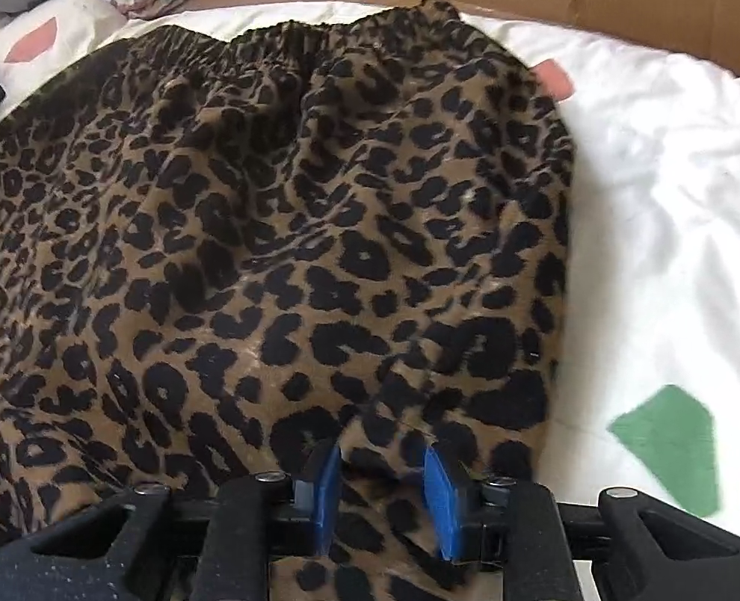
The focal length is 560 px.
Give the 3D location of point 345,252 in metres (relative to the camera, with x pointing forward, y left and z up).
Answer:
(0.254, 0.011, 0.022)

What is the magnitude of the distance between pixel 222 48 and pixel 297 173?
6.78 inches

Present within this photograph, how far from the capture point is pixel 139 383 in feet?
0.747

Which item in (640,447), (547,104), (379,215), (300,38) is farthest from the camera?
(300,38)

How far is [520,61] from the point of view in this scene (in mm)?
323

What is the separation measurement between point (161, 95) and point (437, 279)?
0.258 meters

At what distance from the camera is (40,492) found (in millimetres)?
174

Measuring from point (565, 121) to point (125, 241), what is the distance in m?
0.262

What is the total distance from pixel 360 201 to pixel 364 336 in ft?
0.262

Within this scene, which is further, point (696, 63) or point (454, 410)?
point (696, 63)

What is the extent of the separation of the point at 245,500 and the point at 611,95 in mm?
330

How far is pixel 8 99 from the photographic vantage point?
0.492 metres

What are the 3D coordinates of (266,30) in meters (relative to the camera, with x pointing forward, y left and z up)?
(0.367, 0.077, 0.198)

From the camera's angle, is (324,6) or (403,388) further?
(324,6)

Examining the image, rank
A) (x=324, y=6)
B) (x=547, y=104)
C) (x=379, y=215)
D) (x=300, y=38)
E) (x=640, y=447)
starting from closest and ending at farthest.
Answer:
(x=640, y=447) < (x=379, y=215) < (x=547, y=104) < (x=300, y=38) < (x=324, y=6)

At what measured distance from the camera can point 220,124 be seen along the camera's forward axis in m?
0.318

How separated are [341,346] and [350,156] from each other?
132mm

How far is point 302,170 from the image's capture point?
1.015ft

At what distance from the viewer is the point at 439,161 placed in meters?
0.286

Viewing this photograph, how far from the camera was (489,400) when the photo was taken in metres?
0.201

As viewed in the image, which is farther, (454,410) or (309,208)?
(309,208)

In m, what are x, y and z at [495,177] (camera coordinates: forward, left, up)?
(0.271, -0.063, 0.063)

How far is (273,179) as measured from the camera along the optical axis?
0.318 metres
